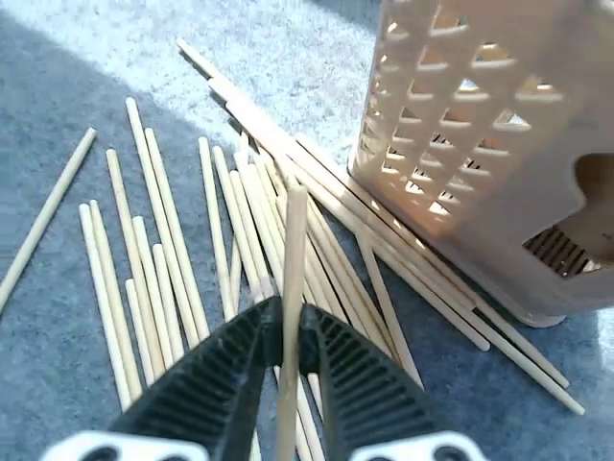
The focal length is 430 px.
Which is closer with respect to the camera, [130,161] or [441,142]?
[441,142]

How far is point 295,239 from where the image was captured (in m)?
0.128

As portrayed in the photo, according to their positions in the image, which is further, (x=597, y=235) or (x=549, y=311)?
(x=549, y=311)

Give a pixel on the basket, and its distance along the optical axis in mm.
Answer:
(480, 144), 152 mm

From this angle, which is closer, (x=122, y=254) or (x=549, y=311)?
(x=549, y=311)

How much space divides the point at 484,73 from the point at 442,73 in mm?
16

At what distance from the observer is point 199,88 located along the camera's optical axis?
0.264 metres

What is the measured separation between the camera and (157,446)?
7.3 centimetres

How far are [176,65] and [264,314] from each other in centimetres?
20.7

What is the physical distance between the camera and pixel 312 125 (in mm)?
260

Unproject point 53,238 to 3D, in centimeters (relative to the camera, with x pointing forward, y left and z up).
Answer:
(23.5, 14.3, -0.4)

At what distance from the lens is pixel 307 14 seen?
28.2 cm

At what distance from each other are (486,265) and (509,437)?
83 mm

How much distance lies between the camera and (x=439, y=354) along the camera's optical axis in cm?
22.1

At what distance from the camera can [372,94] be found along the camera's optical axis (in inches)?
7.15

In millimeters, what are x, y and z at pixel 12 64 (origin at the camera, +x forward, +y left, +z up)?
(265, 188, 102)

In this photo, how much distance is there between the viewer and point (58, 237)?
0.235 meters

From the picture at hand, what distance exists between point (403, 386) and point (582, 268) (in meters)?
0.116
